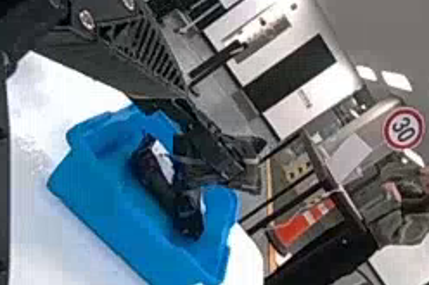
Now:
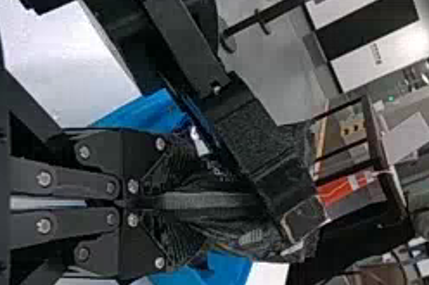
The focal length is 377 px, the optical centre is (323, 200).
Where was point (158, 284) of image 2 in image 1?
[148, 277]
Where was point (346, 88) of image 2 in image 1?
[283, 135]
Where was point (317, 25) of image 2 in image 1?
[243, 82]
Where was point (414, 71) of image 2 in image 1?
[343, 108]
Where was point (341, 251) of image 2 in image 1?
[312, 277]
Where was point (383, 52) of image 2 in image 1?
[310, 96]
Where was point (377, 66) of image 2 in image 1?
[308, 110]
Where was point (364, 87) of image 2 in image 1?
[299, 130]
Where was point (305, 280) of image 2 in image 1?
out of view
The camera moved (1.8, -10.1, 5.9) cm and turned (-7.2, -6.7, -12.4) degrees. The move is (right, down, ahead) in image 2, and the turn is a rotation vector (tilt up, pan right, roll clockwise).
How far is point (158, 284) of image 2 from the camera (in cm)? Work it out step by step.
Same point in image 1: (148, 277)
Lens distortion: small
Without the rotation = (148, 277) rotated by (7.2, 6.7, 12.4) degrees = (194, 194)
Disparity in y = 194 - 284 = -90 px
Pixels from centre = 194 - 200 = -6 px
Depth = (focal length × move down - pixels from centre × move ahead) / disparity = (377 × (-10.1) - (-6) × 5.9) / (-90) = (-3807.7 - (-35.4)) / (-90) = -3772.3 / (-90) = 41.9 cm
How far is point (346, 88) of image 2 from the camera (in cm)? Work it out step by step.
Same point in image 1: (283, 135)
Lens distortion: small
Without the rotation = (283, 135) rotated by (7.2, 6.7, 12.4) degrees = (347, 83)
Disparity in y = 83 - 88 = -5 px, too small to triangulate
Depth by eye ≈ 722.7 cm
